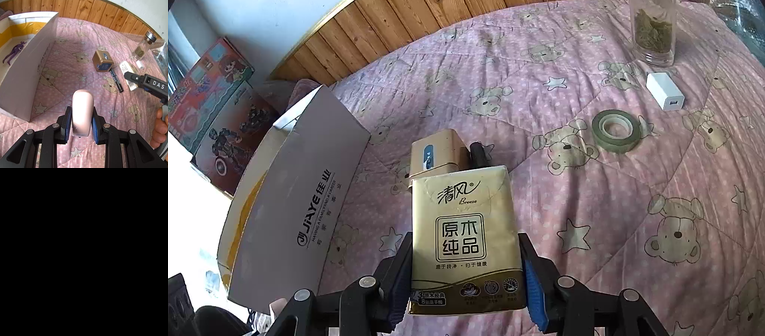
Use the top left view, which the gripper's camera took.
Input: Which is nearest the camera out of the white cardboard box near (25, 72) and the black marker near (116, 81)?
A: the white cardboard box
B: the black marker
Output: A
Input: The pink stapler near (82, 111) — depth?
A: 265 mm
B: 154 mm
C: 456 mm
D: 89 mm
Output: D
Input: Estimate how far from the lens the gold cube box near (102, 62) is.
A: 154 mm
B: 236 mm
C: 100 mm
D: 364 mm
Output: B
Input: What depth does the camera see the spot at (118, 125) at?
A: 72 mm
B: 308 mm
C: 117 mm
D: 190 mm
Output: D
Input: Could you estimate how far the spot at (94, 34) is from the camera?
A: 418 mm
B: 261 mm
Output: A
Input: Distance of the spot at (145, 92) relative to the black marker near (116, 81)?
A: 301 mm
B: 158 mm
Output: B
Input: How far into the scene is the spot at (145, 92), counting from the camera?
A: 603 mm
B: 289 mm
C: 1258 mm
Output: B
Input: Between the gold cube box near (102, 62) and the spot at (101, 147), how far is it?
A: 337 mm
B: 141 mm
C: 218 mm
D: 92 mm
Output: C
